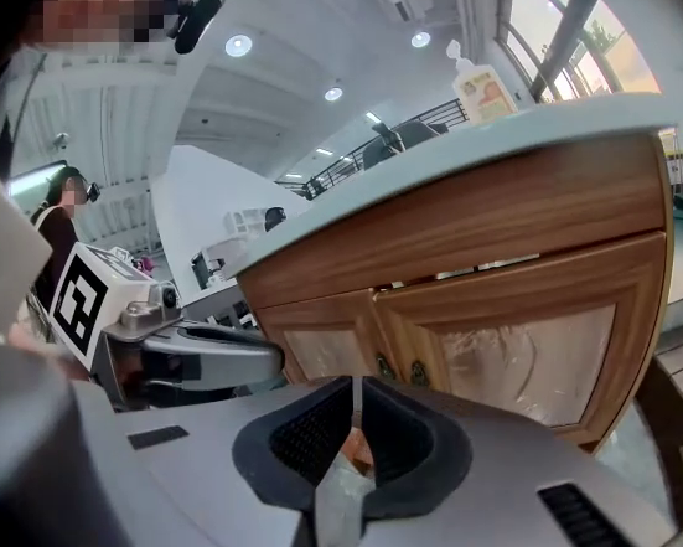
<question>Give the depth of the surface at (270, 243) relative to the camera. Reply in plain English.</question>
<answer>Along the camera's viewing axis, the surface at (270, 243) is 10.0 in out.</answer>
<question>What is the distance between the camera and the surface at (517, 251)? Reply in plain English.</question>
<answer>The distance from the camera to the surface at (517, 251) is 4.4 in.</answer>
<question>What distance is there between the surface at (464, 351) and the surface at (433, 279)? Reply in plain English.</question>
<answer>The surface at (464, 351) and the surface at (433, 279) are 3.2 in apart.</answer>
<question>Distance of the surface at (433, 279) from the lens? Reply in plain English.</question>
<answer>Looking through the camera, the surface at (433, 279) is about 6.4 in away.</answer>
